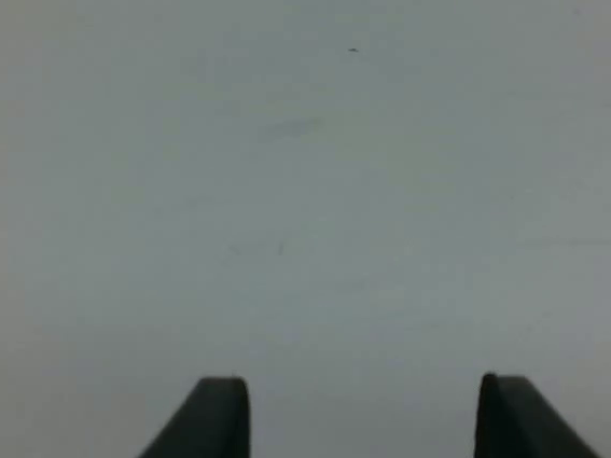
Is the distance from the camera to the surface at column 587, row 306 greater than the distance to the surface at column 304, row 113?
Answer: No.
Distance from camera: which is greater, the surface at column 75, row 49 or the surface at column 309, row 429?
Answer: The surface at column 75, row 49.
How far is the surface at column 595, row 405 located from the surface at column 587, row 306?
Answer: 3.2 centimetres.
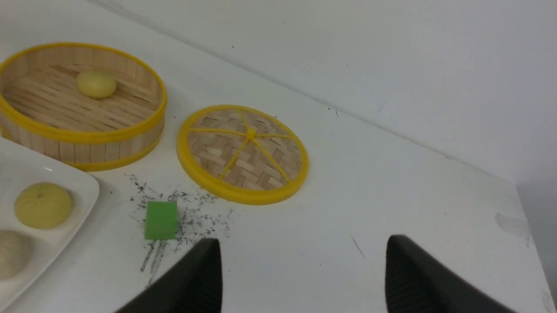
Is the distance from the camera to the surface at column 489, row 31 greater than the distance to the surface at column 380, row 130?
Answer: No.
Distance from camera: which is greater, the surface at column 481, row 111 or the surface at column 108, row 246?
Answer: The surface at column 481, row 111.
How far is the surface at column 108, row 246 located from the surface at column 263, row 216?
Answer: 20.9 centimetres.
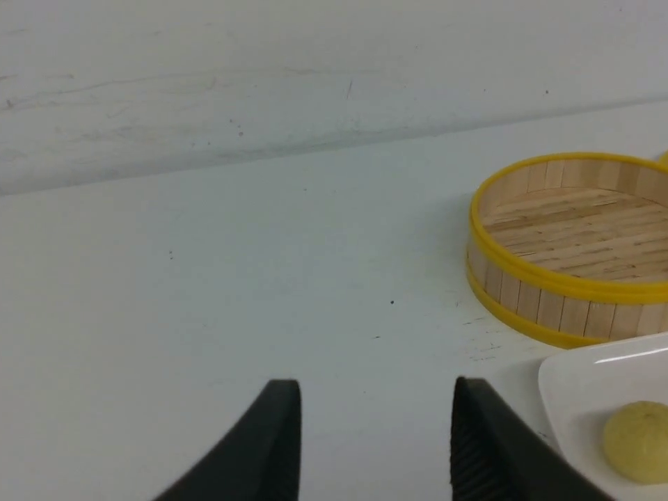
Is the distance from the camera to the surface at column 192, row 318 greater than the distance to the surface at column 90, row 449?
Answer: Yes.
Distance from camera: which is greater, the surface at column 226, row 37 or the surface at column 58, row 407?
Answer: The surface at column 226, row 37.
How far is the surface at column 226, row 37 located from the surface at column 237, row 121?
Answer: 10.6 centimetres.
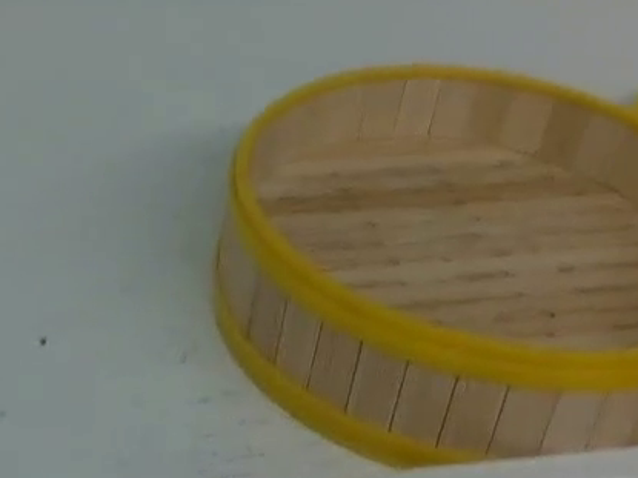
Is the distance from the camera to the surface at column 302, row 408 greater than the distance to the surface at column 618, row 255?
Answer: No.
Distance from camera: which is greater, the surface at column 572, row 251 or the surface at column 428, row 438?
Answer: The surface at column 572, row 251.
How far is the surface at column 572, row 251 located from the surface at column 139, row 331?
Answer: 18.7 centimetres.
